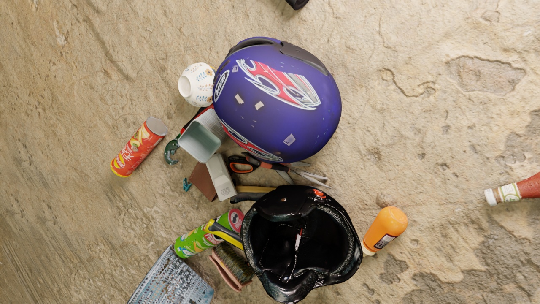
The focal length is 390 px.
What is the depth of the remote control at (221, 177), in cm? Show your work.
Edge pixels: (212, 155), (228, 198)
Real span across the line of sight ~ 12.0 cm
Span in the image = sqrt((228 - 212)**2 + (198 - 155)**2) = 46 px
Depth = focal length * real span / span in the image = 390 * 12.0 / 46 = 101.7 cm
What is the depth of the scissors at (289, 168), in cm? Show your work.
Edge pixels: (242, 153), (327, 180)
Real span across the line of sight ~ 20.8 cm
Span in the image = sqrt((327 - 242)**2 + (180 - 153)**2) = 89 px
Depth = focal length * real span / span in the image = 390 * 20.8 / 89 = 91.1 cm
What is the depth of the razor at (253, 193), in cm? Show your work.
Edge pixels: (235, 189), (275, 189)
Real span across the line of sight ~ 10.4 cm
Span in the image = 275 - 235 = 40 px
Depth = focal length * real span / span in the image = 390 * 10.4 / 40 = 101.4 cm
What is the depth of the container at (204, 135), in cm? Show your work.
Edge pixels: (214, 110), (183, 149)
Real span across the line of sight ~ 12.7 cm
Span in the image = sqrt((214 - 183)**2 + (149 - 110)**2) = 50 px
Depth = focal length * real span / span in the image = 390 * 12.7 / 50 = 99.1 cm
